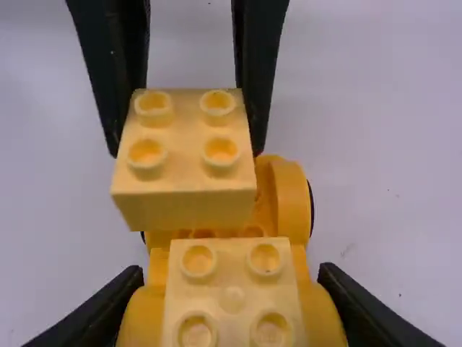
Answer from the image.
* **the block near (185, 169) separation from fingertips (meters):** 0.05
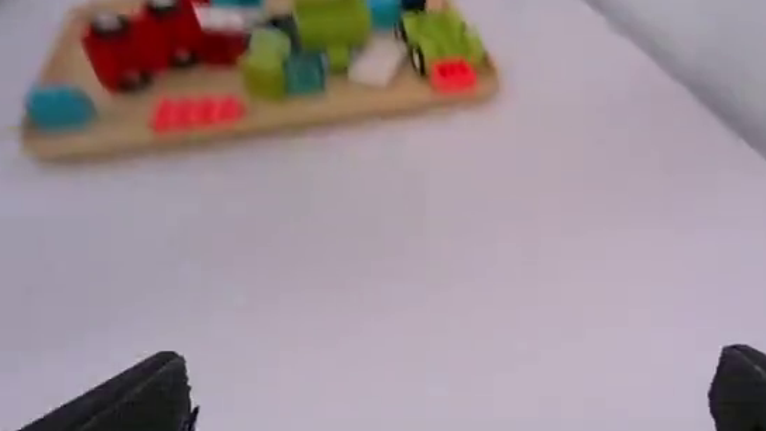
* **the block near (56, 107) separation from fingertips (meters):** 0.44
